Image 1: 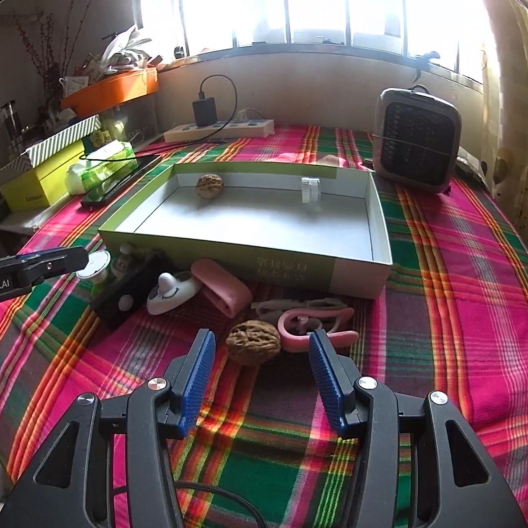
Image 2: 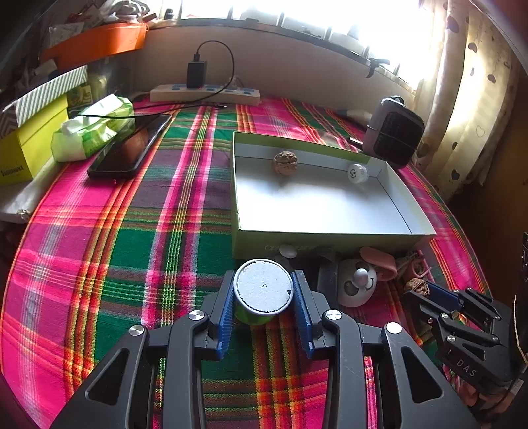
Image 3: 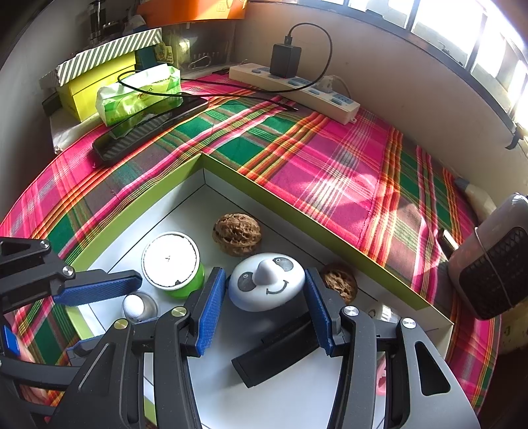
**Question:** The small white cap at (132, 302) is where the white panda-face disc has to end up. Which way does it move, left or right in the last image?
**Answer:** left

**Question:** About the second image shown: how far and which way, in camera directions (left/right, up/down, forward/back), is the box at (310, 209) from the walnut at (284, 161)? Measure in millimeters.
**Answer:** right by 26 mm, down by 54 mm, back by 8 mm

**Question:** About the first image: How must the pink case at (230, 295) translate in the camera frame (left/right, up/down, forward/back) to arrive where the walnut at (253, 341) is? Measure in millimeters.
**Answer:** right by 14 mm, down by 22 mm, back by 26 mm

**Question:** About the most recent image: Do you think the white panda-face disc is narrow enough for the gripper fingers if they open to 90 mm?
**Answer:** yes

